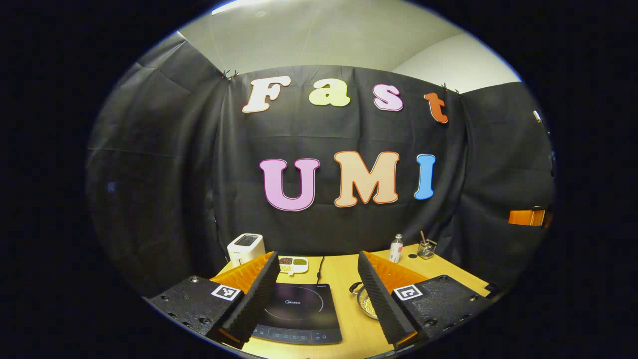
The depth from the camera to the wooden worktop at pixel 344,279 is 57 cm.
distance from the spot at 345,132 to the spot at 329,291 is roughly 80 cm
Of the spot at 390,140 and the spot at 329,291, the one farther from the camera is the spot at 390,140.
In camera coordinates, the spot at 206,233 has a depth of 69 cm.
